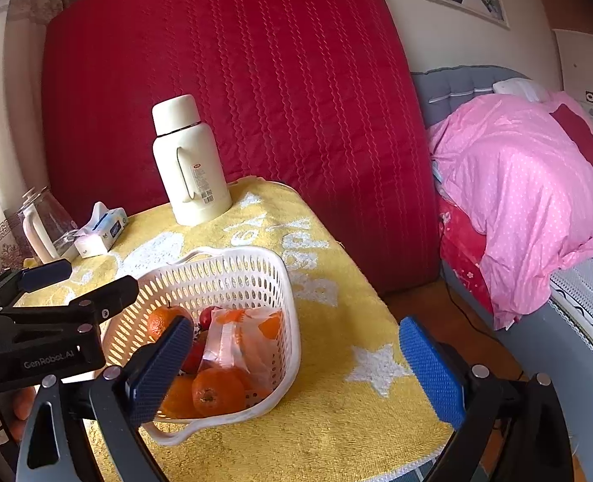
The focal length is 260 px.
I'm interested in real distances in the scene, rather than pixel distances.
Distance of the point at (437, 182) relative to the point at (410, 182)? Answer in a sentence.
I get 212 mm.
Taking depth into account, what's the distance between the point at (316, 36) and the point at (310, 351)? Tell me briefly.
Roughly 1115 mm in a straight line.
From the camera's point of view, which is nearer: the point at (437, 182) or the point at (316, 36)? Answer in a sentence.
The closer one is the point at (316, 36).
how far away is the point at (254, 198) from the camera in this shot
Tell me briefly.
Estimated at 506 mm.
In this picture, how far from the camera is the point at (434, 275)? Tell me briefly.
Maybe 1167 mm.
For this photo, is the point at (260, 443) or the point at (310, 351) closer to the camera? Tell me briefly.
The point at (260, 443), it seems.
